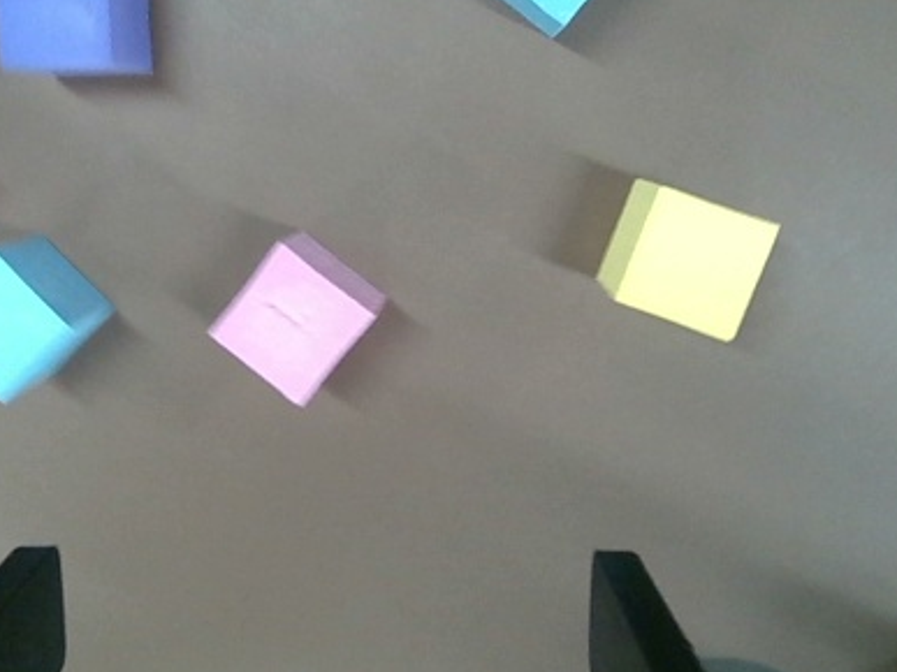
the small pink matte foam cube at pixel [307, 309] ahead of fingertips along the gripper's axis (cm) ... 29.7
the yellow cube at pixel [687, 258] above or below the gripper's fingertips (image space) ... above
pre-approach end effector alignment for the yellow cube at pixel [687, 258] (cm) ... right 15.7 / up 4.0
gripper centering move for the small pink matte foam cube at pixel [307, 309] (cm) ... left 2.9 / up 1.2
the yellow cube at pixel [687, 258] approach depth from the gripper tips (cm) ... 27.5
